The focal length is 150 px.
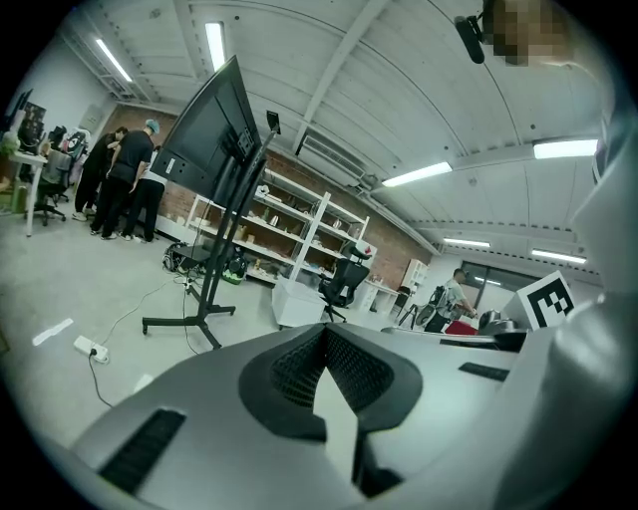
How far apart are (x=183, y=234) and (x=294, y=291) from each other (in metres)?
2.065

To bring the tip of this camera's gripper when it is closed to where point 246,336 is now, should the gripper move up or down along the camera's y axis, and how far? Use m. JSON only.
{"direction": "down", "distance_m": 0.744}

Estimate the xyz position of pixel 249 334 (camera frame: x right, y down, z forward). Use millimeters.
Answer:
(-707, 802, 1231)

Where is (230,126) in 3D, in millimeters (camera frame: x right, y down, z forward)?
(-551, -729, 650)

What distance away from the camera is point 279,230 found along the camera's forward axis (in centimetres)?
246.6

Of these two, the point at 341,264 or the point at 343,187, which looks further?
the point at 343,187

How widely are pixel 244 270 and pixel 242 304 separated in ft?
2.135

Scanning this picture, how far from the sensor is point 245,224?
9.291ft

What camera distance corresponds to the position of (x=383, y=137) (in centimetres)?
190.5

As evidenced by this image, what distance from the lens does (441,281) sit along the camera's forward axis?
442.4 centimetres

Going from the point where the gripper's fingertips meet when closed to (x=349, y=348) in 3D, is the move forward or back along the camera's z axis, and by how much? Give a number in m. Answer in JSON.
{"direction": "back", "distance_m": 0.023}

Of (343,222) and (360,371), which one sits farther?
(343,222)

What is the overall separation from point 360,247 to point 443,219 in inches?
100.07

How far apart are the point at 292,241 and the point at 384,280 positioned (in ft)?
9.732

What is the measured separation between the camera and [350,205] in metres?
3.615

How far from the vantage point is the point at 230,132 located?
68.5 cm

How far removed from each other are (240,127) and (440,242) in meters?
6.312

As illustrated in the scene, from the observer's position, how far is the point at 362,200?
11.673 feet

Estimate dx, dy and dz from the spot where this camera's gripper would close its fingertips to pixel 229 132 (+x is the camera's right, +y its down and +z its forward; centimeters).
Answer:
(-57.2, -75.1, 56.6)

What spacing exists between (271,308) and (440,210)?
4.110 m

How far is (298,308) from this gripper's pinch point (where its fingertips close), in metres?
1.642

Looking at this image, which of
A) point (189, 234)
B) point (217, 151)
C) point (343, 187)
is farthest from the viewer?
point (343, 187)

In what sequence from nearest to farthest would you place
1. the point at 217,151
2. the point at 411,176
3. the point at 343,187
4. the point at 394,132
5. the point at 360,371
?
the point at 360,371 → the point at 217,151 → the point at 394,132 → the point at 411,176 → the point at 343,187

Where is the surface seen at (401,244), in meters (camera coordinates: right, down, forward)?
(2.411, -0.162, 4.443)

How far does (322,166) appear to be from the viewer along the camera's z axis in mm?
2889

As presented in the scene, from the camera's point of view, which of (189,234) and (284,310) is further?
(189,234)

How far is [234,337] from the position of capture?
1095 mm
